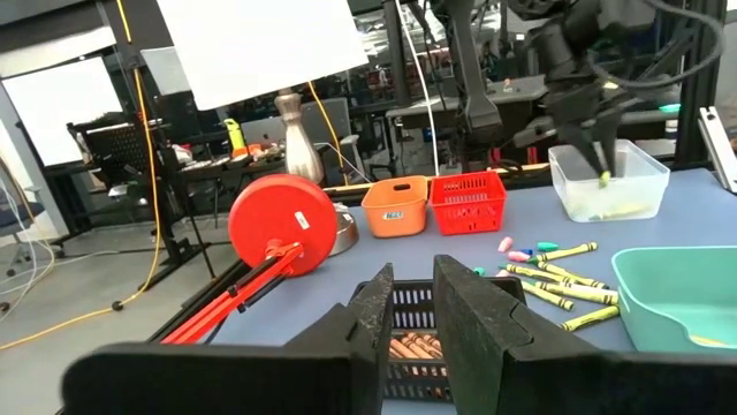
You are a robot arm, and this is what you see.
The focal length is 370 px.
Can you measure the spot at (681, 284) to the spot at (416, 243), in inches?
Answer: Just about 12.6 in.
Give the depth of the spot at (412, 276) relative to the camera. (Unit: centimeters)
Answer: 48.2 cm, roughly.
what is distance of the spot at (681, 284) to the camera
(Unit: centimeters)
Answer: Roughly 32.0 cm.
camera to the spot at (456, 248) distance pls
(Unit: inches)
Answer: It's roughly 21.0 in from the lens.
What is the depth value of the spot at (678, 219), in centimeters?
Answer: It's roughly 49.3 cm from the lens.
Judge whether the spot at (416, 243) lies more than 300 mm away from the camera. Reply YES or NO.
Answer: YES.
